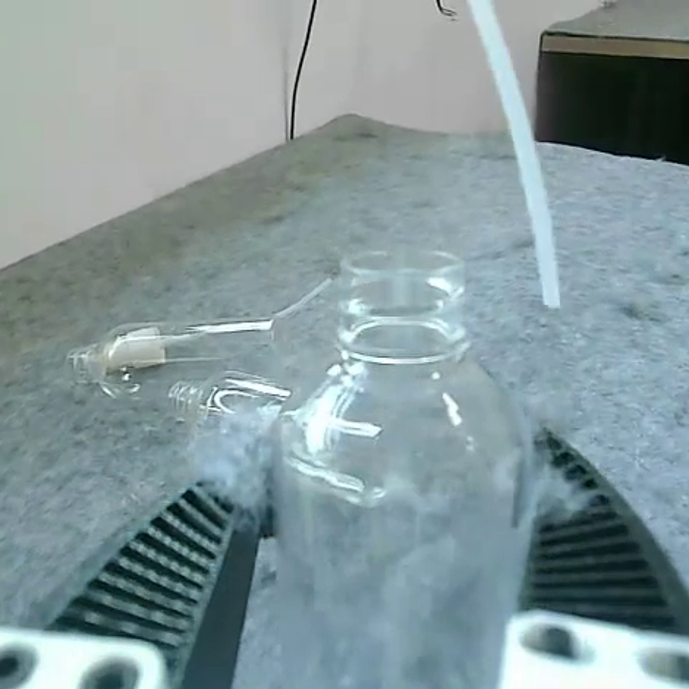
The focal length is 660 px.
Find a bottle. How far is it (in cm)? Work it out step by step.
Pixel: (400, 483)
Edge pixels: (274, 477), (531, 477)
Apparent span = 531 - 274 = 257 px
True span ≈ 4.2 cm
Distance from the camera = focal length * true span / apparent span = 660 * 4.2 / 257 = 10.8 cm
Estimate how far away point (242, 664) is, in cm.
22.3
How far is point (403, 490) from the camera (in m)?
0.105
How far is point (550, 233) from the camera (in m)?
0.457
